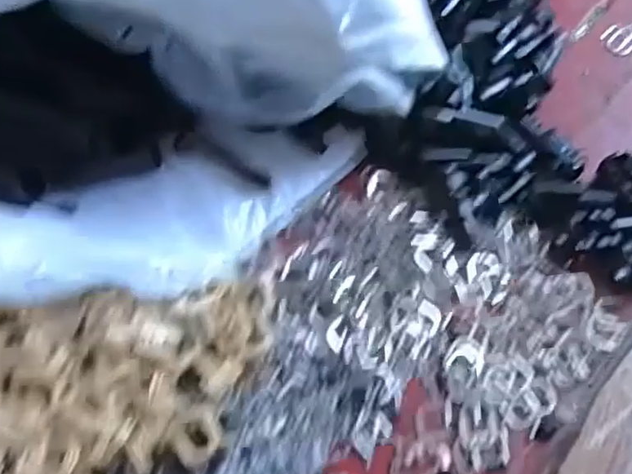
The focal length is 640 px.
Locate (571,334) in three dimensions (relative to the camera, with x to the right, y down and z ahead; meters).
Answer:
(0.153, 0.058, 0.373)

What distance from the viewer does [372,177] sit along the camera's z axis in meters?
0.433

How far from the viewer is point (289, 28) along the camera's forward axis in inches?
14.18

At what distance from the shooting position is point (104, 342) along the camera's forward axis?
0.355 meters

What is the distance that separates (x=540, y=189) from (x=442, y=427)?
15.9 centimetres

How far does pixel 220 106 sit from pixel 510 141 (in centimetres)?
19.0

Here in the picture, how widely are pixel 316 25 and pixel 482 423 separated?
24.1cm

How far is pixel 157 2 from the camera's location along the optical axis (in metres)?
0.359

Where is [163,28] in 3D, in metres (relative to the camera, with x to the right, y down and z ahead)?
(-0.086, -0.122, 0.377)

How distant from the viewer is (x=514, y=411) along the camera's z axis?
359 millimetres

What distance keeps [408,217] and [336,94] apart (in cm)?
9.1

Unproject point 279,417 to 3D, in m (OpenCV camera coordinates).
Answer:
(-0.017, 0.097, 0.369)

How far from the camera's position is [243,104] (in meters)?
0.415

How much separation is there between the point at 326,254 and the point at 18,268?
171 millimetres

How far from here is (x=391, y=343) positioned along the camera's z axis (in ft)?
1.257

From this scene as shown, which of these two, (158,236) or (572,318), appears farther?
(158,236)

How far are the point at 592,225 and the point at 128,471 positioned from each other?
0.294 meters

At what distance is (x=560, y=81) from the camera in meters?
0.449

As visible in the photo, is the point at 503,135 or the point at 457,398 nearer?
the point at 457,398

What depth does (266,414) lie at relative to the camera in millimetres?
370
